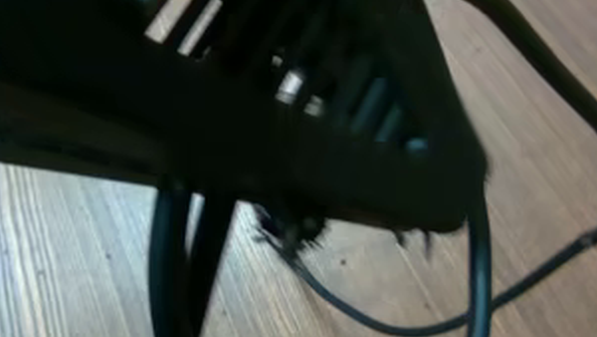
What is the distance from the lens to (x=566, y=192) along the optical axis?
0.456m

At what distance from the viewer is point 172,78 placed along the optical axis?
0.241ft

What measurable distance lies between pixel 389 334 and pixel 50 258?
8.99 inches

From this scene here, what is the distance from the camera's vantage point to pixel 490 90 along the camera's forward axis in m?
0.491

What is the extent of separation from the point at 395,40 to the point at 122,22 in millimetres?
43

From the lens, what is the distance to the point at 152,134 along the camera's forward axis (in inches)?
2.86

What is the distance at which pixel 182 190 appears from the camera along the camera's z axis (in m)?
0.090

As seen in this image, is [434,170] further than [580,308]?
No

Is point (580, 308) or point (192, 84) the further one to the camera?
point (580, 308)

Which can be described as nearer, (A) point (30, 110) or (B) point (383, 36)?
(A) point (30, 110)

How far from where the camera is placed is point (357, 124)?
98 mm

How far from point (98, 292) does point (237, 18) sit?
367mm

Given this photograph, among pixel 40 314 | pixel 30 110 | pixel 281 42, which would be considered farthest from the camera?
pixel 40 314

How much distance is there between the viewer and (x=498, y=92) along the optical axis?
49.1 cm

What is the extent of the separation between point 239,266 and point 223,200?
34.1 centimetres

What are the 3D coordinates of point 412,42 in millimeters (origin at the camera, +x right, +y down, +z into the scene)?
(16, -18, 99)

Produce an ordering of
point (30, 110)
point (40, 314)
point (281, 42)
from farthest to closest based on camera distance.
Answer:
point (40, 314), point (281, 42), point (30, 110)

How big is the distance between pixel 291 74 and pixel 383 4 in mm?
18

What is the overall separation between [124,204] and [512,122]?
0.279 m

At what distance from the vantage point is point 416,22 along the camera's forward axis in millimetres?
100

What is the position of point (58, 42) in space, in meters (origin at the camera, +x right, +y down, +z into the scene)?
(-0.025, -0.013, 0.064)

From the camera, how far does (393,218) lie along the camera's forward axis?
0.098m

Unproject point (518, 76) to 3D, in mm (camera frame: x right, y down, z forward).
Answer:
(156, -66, 497)
